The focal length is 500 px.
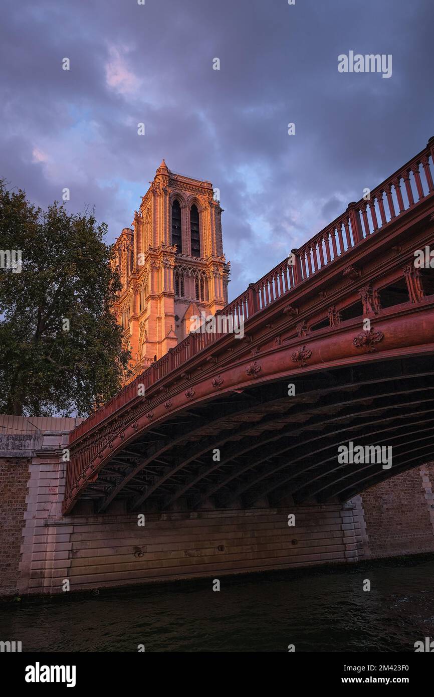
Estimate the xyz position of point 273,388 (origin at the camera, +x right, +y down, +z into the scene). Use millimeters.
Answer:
(1370, 968, 12227)

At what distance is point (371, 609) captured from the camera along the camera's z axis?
50.6 ft

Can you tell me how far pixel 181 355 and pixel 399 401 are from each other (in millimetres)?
5726

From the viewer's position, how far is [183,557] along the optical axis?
22.3 meters

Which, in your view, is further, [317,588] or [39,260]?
[39,260]

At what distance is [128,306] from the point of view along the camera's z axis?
73.1m

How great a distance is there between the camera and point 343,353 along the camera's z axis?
7820 millimetres

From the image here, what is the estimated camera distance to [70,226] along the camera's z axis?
28328mm

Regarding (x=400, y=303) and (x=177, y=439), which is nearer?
(x=400, y=303)

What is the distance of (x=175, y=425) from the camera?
16.5 m

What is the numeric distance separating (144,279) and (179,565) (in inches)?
1960

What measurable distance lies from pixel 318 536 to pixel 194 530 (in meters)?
7.08

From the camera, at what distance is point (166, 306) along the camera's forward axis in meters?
61.0

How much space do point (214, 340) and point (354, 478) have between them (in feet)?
51.1

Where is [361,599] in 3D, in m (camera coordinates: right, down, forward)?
(4.84, 8.44, 16.89)

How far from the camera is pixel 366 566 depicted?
25.6 meters

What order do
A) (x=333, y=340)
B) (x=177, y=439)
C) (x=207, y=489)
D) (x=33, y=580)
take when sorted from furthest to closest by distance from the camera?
(x=207, y=489)
(x=33, y=580)
(x=177, y=439)
(x=333, y=340)

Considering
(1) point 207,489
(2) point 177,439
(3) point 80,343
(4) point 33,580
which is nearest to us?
(2) point 177,439

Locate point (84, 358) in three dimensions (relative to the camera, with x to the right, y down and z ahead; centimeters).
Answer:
(-669, 52, 2539)

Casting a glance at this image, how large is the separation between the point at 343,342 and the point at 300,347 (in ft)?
3.71

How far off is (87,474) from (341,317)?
12.6m

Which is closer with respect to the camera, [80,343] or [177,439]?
[177,439]

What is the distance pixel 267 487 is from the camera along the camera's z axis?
2286 centimetres
